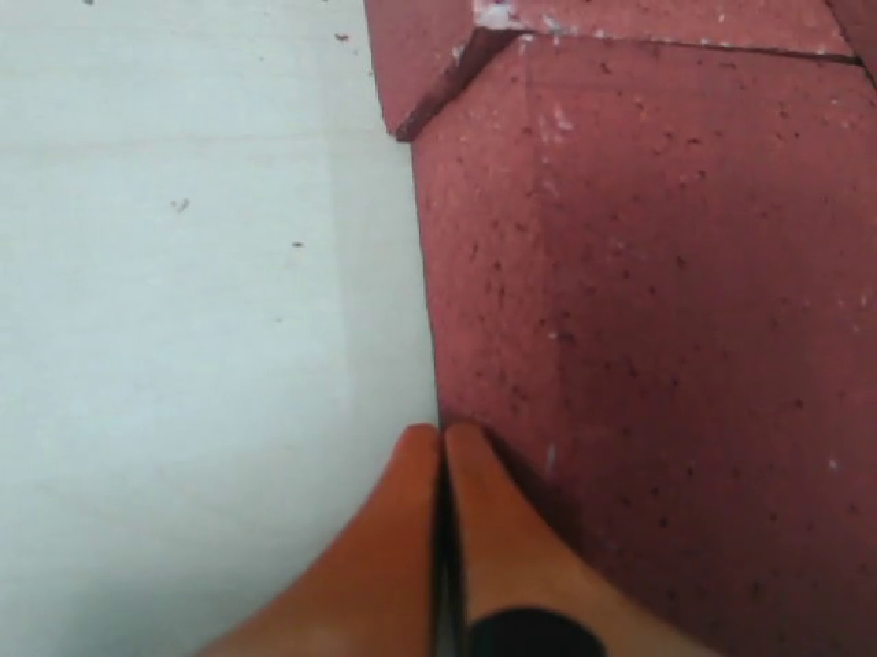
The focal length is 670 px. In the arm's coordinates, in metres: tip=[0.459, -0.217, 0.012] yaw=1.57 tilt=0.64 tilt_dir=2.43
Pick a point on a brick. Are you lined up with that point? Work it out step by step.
Brick: at (650, 212)
Where the gripper would land, going straight down: (446, 477)
Gap right in the picture ≈ 0.020 m
Gap up in the picture ≈ 0.044 m
Picture right, in the arm's axes = (cos(yaw), sin(yaw)) = (cos(1.57), sin(1.57)) = (0.001, 1.000)
Picture up, in the arm's axes = (-sin(yaw), cos(yaw)) = (-1.000, 0.001)
Move = gap right × picture right + gap up × picture up = 0.020 × (0.001, 1.000) + 0.044 × (-1.000, 0.001) = (-0.044, 0.020) m
Goal = tip + move = (0.459, -0.217) + (-0.044, 0.020) = (0.415, -0.197) m
Distance to move = √((-0.044)² + 0.020²) = 0.048 m
Lined up (within 0.02 m)? 0.048 ≥ 0.02, so no
